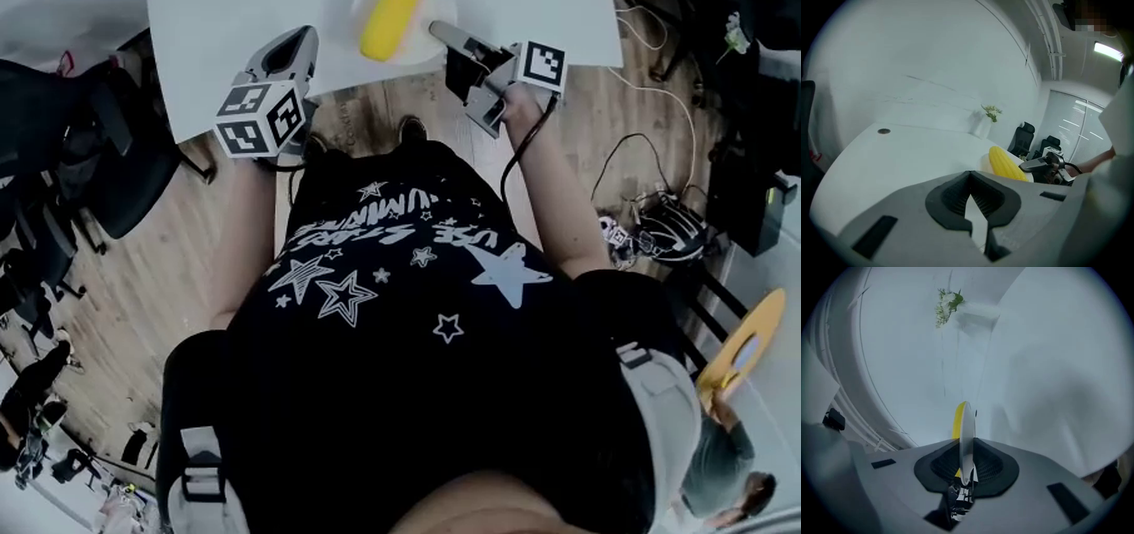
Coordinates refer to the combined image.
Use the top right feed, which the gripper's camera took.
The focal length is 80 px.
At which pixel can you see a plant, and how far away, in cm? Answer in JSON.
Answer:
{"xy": [989, 114], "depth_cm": 66.1}

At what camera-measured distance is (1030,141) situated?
149.6 cm

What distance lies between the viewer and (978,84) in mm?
637

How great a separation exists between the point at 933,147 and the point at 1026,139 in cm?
179.9

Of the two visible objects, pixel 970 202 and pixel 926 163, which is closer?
pixel 970 202

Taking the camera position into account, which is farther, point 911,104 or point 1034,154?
point 1034,154

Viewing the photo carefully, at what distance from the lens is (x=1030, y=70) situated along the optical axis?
105.2 centimetres

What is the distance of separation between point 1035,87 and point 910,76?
2366 mm

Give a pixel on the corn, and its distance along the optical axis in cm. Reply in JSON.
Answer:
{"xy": [1006, 164], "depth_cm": 16.6}

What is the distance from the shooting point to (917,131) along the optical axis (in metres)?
0.432

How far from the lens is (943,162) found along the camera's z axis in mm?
282

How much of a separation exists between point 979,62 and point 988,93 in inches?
12.31

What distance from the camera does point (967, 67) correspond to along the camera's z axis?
1.718ft

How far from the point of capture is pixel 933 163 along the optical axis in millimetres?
258

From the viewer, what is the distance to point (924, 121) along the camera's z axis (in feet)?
1.691

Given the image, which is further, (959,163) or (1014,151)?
(1014,151)

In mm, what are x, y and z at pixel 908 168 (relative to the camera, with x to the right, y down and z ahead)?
(-181, 106, 190)

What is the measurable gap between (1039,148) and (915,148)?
255.9cm

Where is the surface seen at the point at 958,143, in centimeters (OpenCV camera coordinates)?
(-6.6, 6.2, 48.7)
